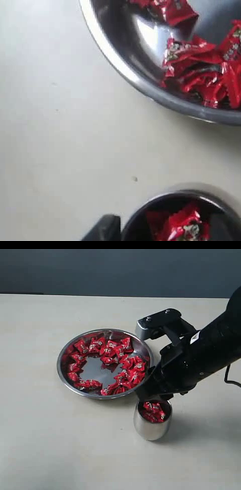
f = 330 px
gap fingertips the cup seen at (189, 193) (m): 0.042
